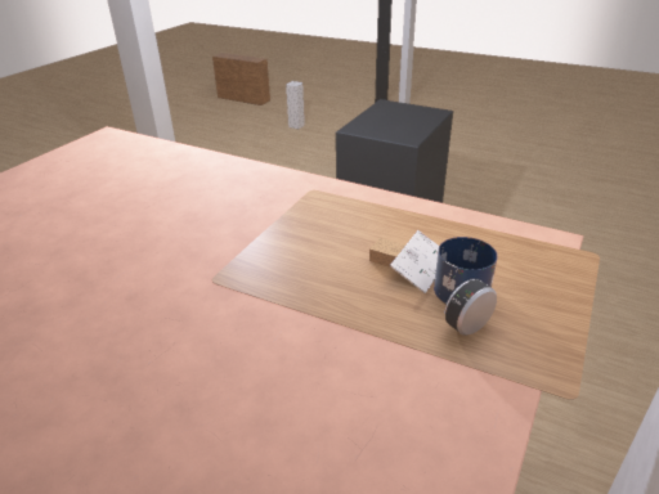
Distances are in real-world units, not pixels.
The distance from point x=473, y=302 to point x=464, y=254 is 16.8 centimetres.
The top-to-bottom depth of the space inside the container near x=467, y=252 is 7.7 centimetres.
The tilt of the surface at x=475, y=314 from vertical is 0 degrees.
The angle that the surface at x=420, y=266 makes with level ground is 28 degrees.
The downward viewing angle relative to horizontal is 34 degrees.
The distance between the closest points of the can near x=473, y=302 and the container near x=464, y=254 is 0.9 centimetres.
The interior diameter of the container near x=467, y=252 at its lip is 9.4 centimetres.
